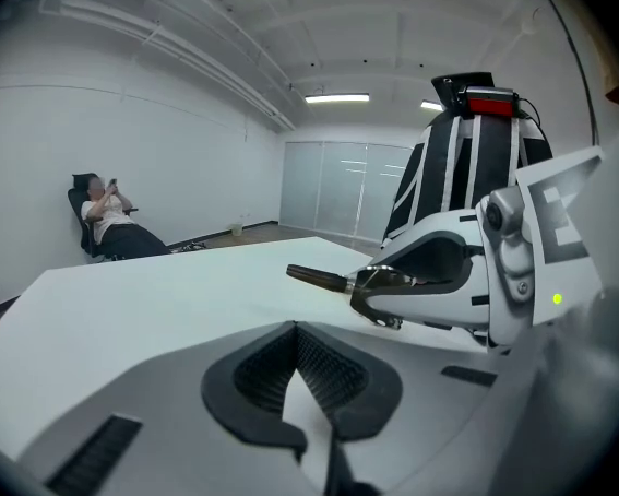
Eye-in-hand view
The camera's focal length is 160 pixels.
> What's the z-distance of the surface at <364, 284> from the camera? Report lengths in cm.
14.8 cm
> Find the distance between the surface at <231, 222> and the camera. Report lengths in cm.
323.1 cm
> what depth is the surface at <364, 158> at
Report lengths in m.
3.635 m
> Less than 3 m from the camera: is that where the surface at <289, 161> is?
no
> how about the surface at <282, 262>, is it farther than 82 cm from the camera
no
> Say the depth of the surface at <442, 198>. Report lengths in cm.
22.4 cm
